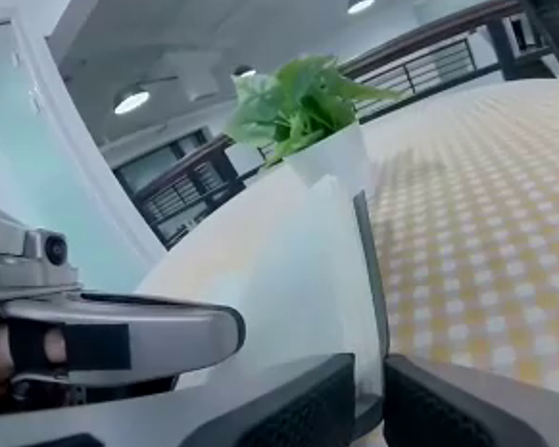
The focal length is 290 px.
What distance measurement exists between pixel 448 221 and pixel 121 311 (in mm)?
239

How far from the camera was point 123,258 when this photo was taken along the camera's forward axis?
1.860 m

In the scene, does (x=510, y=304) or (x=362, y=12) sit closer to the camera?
(x=510, y=304)

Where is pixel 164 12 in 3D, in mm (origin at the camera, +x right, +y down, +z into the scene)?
(-1951, -3166, 3946)

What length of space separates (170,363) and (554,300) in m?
0.195

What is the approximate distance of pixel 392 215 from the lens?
11.21 inches

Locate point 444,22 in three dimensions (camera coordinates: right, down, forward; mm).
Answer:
(534, -719, 767)

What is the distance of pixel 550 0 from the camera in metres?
0.299

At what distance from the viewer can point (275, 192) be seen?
27.03 inches

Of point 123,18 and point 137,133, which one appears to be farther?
point 137,133

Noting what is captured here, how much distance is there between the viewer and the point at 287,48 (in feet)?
17.808

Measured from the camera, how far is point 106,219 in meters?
1.718

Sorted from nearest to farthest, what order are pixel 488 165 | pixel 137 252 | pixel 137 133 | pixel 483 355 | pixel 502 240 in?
pixel 483 355
pixel 502 240
pixel 488 165
pixel 137 252
pixel 137 133

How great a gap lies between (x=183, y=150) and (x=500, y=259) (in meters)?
6.721

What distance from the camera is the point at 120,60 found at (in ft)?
14.575

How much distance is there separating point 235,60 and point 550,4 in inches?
256.87

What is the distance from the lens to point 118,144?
202.73 inches
